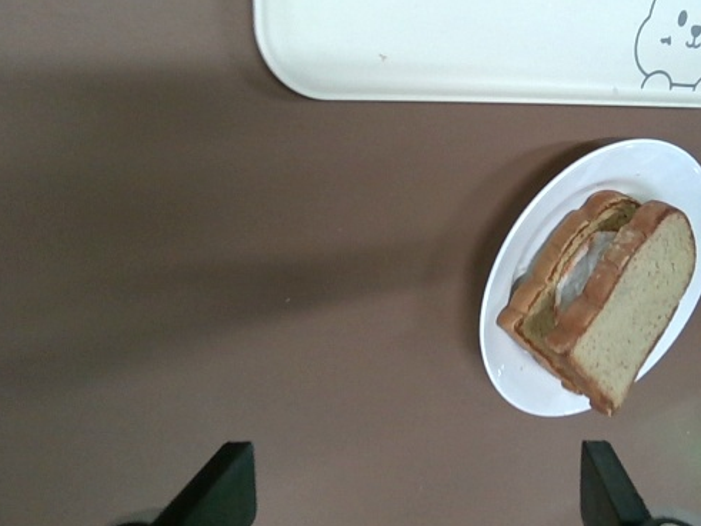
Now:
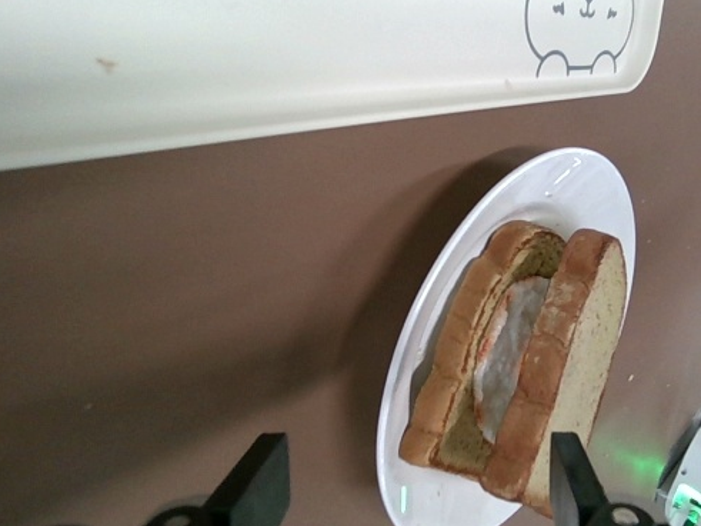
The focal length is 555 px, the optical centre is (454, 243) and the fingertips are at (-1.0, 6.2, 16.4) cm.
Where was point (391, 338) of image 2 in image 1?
[498, 244]
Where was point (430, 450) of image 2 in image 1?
[516, 321]
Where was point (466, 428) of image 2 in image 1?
[545, 321]
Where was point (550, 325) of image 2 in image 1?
[612, 255]
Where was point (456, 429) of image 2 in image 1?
[537, 318]
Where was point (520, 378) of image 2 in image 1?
[585, 287]
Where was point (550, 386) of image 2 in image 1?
[602, 293]
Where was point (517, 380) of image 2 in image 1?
[583, 289]
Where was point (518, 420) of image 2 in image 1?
[576, 310]
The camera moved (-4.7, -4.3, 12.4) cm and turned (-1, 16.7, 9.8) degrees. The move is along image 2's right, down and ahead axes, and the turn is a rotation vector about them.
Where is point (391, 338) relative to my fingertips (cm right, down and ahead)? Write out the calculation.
Match in image 1: (498, 244)
Lens distortion: small
With the camera's turn undone = (498, 244) rotated by (1, -16.7, -9.8) degrees = (334, 241)
Parallax in y = 241 - 338 = -97 px
Pixels from centre = 241 - 243 = -2 px
Depth = (focal length * move down - pixels from centre * move ahead) / parallax = (555 * (-4.3) - (-2) * 12.4) / (-97) = (-2386.5 - (-24.8)) / (-97) = -2361.7 / (-97) = 24.3 cm
Right of the camera = (x - centre x) * depth / focal length = (391 - 454) * 24.3 / 555 = -2.8 cm
Down from the camera = (y - centre y) * depth / focal length = (338 - 243) * 24.3 / 555 = 4.2 cm
Offset = (right, down, depth) - fingertips = (-2.8, 4.2, 24.3) - (-1.0, 6.2, 16.4) = (-1.8, -2.0, 7.9) cm
Between the fingers? no
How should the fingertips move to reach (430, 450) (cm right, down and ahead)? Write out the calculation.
Match in image 1: (516, 321)
Lens distortion: small
With the camera's turn undone = (516, 321) rotated by (1, -16.7, -9.8) degrees = (365, 314)
Parallax in y = 314 - 450 = -136 px
Pixels from centre = 314 - 243 = 71 px
Depth = (focal length * move down - pixels from centre * move ahead) / parallax = (555 * (-4.3) - 71 * 12.4) / (-136) = (-2386.5 - 880.4) / (-136) = -3266.9 / (-136) = 24.0 cm
Right of the camera = (x - centre x) * depth / focal length = (430 - 454) * 24.0 / 555 = -1.0 cm
Down from the camera = (y - centre y) * depth / focal length = (450 - 243) * 24.0 / 555 = 9.0 cm
Offset = (right, down, depth) - fingertips = (-1.0, 9.0, 24.0) - (-1.0, 6.2, 16.4) = (0.0, 2.8, 7.6) cm
Between the fingers? no
